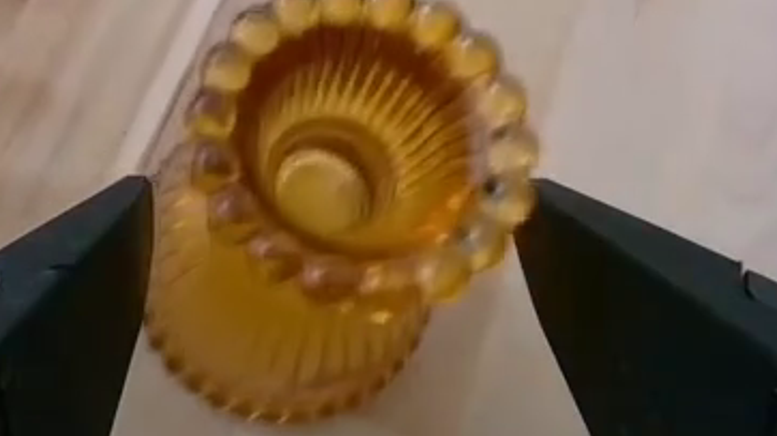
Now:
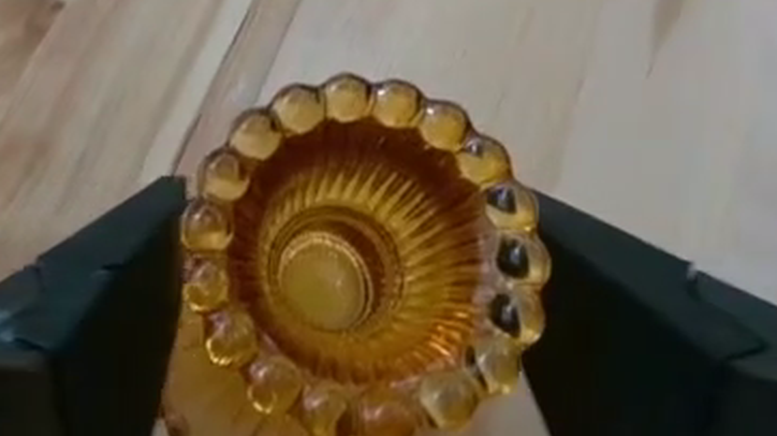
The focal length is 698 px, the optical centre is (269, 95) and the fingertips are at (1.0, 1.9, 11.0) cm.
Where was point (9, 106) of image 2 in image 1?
[5, 52]
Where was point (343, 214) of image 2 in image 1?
[339, 128]
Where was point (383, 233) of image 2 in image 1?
[377, 145]
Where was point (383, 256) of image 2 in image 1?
[378, 168]
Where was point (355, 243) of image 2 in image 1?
[351, 159]
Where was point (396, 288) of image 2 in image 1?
[390, 194]
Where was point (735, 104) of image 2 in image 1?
[716, 59]
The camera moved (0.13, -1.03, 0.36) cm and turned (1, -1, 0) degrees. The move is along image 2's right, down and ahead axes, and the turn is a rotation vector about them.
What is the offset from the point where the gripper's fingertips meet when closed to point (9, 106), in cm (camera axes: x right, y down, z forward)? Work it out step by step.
In image 1: (5, 52)
Lens distortion: small
Without the rotation = (5, 52) rotated by (-1, 1, 0) degrees = (19, 64)
Shift in y = 64 - 106 = -42 px
Pixels from centre = 64 - 95 = -31 px
Depth = (focal length * move down - pixels from centre * move ahead) / shift = (698 * (-1.03) - (-31) * 0.36) / (-42) = (-718.94 - (-11.16)) / (-42) = -707.78 / (-42) = 16.9 cm
Right of the camera = (x - centre x) * depth / focal length = (9 - 269) * 16.9 / 698 = -6.3 cm
Down from the camera = (y - centre y) * depth / focal length = (106 - 95) * 16.9 / 698 = 0.3 cm
From the fingertips = (right, down, depth) - fingertips = (-6.3, 0.3, 16.9) - (1.0, 1.9, 11.0) = (-7.3, -1.6, 5.9) cm
Would closing now pinch that exact spot? no
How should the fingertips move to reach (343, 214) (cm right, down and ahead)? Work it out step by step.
In image 1: (339, 128)
Lens distortion: small
Without the rotation = (339, 128) rotated by (-1, 1, 0) degrees = (351, 140)
Shift in y = 140 - 214 = -74 px
Pixels from centre = 140 - 95 = 45 px
Depth = (focal length * move down - pixels from centre * move ahead) / shift = (698 * (-1.03) - 45 * 0.36) / (-74) = (-718.94 - 16.2) / (-74) = -735.14 / (-74) = 9.9 cm
Right of the camera = (x - centre x) * depth / focal length = (343 - 269) * 9.9 / 698 = 1.0 cm
Down from the camera = (y - centre y) * depth / focal length = (214 - 95) * 9.9 / 698 = 1.7 cm
From the fingertips = (right, down, depth) - fingertips = (1.0, 1.7, 9.9) - (1.0, 1.9, 11.0) = (0.0, -0.2, -1.1) cm
Would closing now pinch that exact spot? yes
